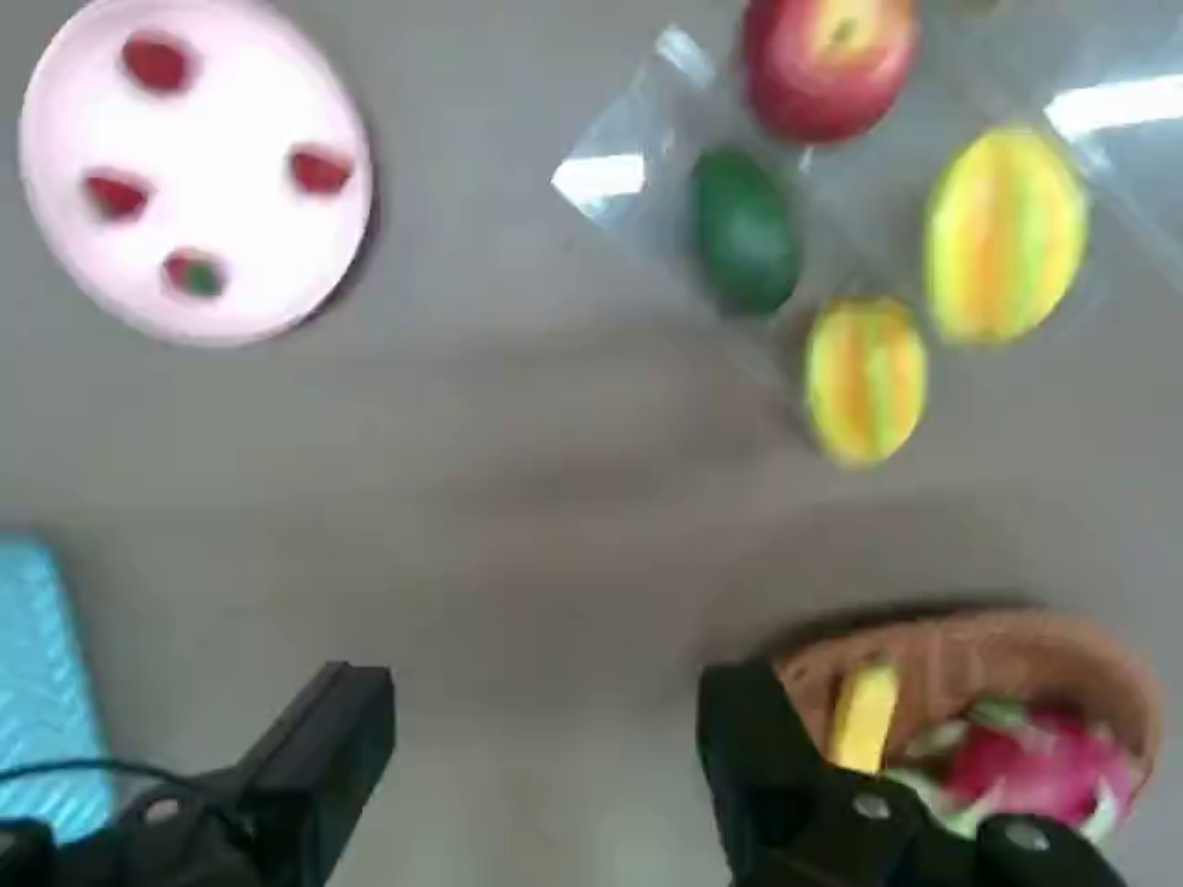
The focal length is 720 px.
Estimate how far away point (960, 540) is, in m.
0.555
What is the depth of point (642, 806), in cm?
61.3
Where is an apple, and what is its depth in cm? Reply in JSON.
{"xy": [827, 60], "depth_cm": 30.5}
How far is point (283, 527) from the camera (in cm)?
52.0
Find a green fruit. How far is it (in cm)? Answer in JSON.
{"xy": [749, 248], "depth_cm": 40.1}
